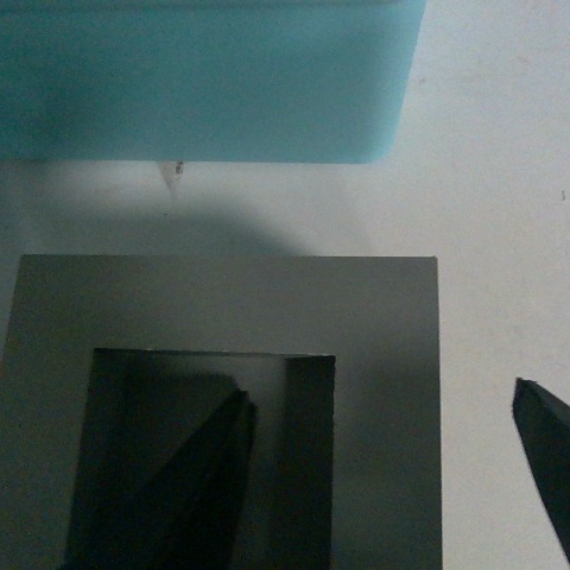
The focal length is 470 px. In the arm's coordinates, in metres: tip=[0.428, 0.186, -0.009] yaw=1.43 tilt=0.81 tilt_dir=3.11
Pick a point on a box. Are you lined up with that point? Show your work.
Box: at (216, 100)
Going straight down, the gripper lands at: (360, 396)
Gap right in the image ~ -0.043 m
Gap up in the image ~ 0.087 m
Image right, in the arm's axes = (cos(yaw), sin(yaw)) = (cos(1.43), sin(1.43)) = (0.140, 0.990)
Image up, in the arm's axes = (-sin(yaw), cos(yaw)) = (-0.990, 0.140)
Move = gap right * image right + gap up * image up = -0.043 * (0.140, 0.990) + 0.087 * (-0.990, 0.140) = (-0.092, -0.030) m
Goal = tip + move = (0.428, 0.186) + (-0.092, -0.030) = (0.336, 0.156) m
Distance to move = sqrt((-0.092)**2 + (-0.030)**2) = 0.097 m
Lined up (within 0.02 m)? 0.097 >= 0.02, so no
